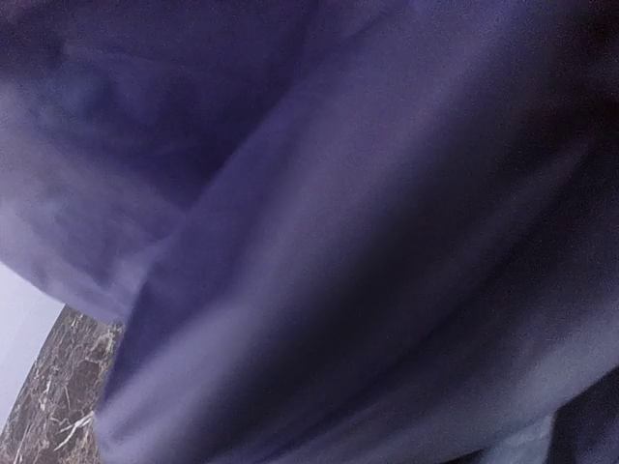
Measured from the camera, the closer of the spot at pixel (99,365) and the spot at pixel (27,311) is the spot at pixel (99,365).
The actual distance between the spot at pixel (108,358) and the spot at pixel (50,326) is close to 22.8 cm.
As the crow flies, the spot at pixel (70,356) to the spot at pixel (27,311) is 15.1 cm.
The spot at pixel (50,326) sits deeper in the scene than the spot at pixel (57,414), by 14.8 cm.
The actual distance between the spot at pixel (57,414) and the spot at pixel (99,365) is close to 8.5 cm.
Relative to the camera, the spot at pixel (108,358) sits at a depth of 28.9 cm.
